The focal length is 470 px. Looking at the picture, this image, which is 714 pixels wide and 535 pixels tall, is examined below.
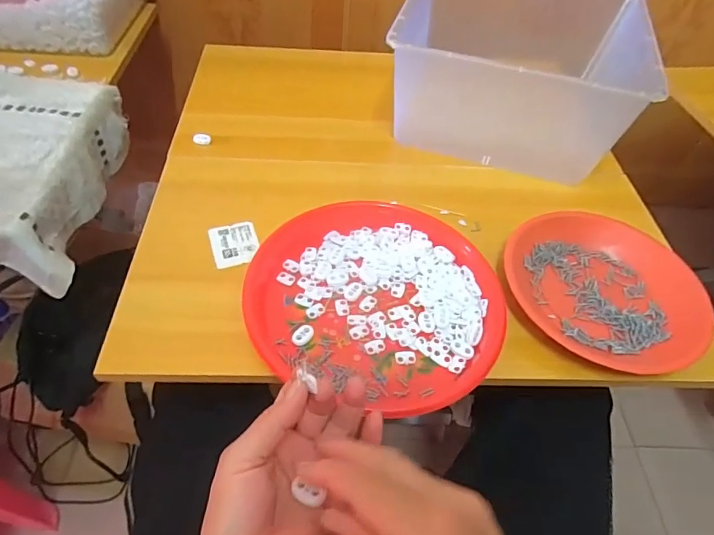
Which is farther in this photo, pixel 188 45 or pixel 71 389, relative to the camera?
pixel 188 45

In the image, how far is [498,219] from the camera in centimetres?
68.0

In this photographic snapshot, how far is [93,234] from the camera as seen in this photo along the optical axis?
87.8 centimetres

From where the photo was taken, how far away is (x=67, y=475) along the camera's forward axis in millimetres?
768

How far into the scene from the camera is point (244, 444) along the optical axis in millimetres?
266

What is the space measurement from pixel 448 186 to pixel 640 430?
62.6 cm

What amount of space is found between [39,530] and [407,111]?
32.43 inches

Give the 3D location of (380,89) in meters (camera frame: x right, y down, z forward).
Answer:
(0.032, -0.248, 0.652)

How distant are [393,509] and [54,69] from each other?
2.423ft

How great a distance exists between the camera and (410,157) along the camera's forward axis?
678 mm

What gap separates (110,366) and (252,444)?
21.5cm

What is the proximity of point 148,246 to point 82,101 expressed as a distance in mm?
271

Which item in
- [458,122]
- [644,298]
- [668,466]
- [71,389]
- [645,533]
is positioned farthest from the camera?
[668,466]

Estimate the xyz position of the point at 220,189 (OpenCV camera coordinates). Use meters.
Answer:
(-0.176, -0.100, 0.593)

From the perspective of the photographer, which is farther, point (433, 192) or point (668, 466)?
point (668, 466)

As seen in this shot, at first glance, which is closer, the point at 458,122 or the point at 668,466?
the point at 458,122

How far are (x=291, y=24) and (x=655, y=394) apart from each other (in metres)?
1.01

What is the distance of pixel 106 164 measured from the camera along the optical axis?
2.126 feet

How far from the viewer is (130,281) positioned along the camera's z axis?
1.509ft

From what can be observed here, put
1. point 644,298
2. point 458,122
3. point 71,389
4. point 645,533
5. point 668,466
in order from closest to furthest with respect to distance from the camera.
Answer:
point 644,298
point 458,122
point 71,389
point 645,533
point 668,466

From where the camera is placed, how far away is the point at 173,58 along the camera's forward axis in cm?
95.6

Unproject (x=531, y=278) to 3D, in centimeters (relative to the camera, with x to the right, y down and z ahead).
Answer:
(18.2, 1.1, 49.8)

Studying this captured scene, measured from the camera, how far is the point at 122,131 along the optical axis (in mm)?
673
